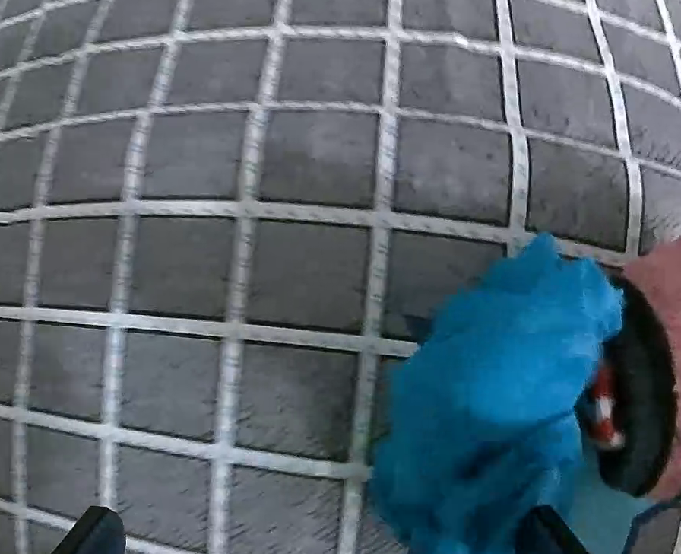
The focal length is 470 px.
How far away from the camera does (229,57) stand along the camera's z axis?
6.78 inches

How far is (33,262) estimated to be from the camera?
0.17m

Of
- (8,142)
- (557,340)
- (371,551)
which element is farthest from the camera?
(8,142)

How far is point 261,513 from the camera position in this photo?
0.485ft

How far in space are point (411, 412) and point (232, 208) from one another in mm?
94

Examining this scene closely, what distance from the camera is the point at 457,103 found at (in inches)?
6.31

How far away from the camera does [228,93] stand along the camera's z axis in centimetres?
17.0

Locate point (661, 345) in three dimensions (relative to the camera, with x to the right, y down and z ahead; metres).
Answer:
(0.095, 0.015, 0.114)

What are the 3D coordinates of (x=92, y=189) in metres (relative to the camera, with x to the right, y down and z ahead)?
(-0.100, -0.040, 0.172)

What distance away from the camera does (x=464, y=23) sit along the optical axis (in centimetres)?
16.4

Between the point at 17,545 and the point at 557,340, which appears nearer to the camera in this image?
the point at 557,340

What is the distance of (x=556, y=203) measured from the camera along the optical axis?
153 millimetres

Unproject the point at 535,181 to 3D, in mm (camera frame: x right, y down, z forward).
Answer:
(68, -36, 155)

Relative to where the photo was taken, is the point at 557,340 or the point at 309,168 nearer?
the point at 557,340

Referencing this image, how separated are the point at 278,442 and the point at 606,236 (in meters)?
0.14

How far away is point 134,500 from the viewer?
0.15 meters

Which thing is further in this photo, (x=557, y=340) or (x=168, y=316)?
(x=168, y=316)

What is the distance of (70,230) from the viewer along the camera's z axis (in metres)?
0.17

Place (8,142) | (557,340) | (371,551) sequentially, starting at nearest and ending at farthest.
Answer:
1. (557,340)
2. (371,551)
3. (8,142)

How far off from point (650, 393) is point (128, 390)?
17.7 centimetres

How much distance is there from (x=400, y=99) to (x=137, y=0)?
0.14 m

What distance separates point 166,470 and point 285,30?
0.581 ft

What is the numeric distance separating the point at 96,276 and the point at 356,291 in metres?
0.10
